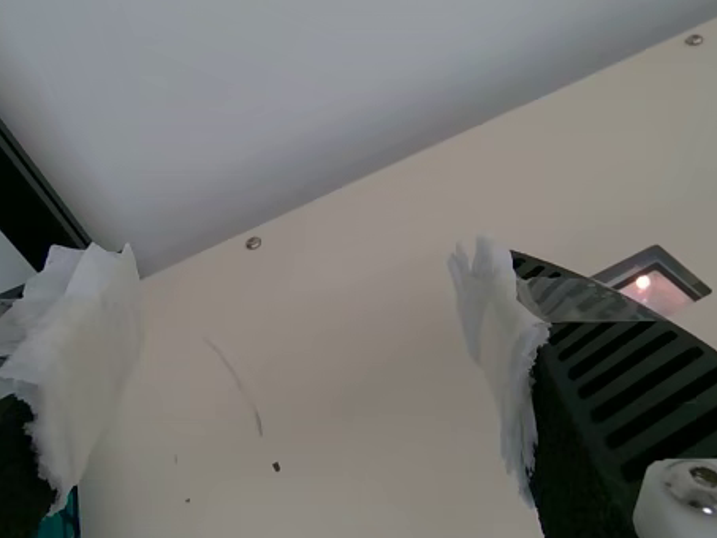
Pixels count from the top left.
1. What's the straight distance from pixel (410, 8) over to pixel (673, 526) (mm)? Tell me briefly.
The Euclidean distance from pixel (410, 8) to pixel (673, 526) measures 531 millimetres.
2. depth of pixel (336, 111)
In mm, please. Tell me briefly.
The estimated depth of pixel (336, 111) from the camera is 562 millimetres.
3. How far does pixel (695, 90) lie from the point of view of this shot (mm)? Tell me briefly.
In camera coordinates, pixel (695, 90) has a depth of 532 millimetres.
